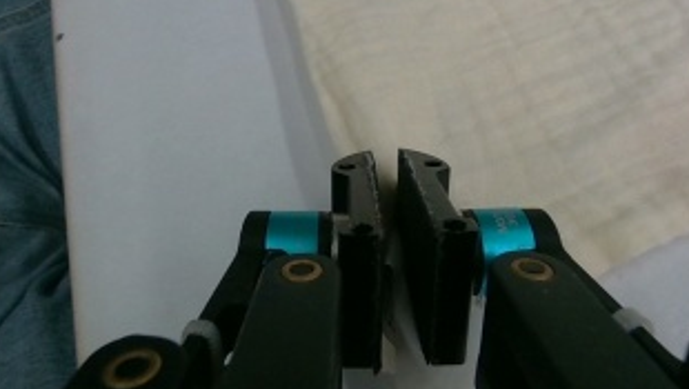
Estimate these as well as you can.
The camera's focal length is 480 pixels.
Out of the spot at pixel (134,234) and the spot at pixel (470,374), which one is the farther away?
the spot at pixel (134,234)
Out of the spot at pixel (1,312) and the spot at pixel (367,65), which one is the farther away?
the spot at pixel (1,312)
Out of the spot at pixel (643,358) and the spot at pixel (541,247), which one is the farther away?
the spot at pixel (541,247)
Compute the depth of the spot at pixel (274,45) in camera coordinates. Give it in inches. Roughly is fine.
6 inches
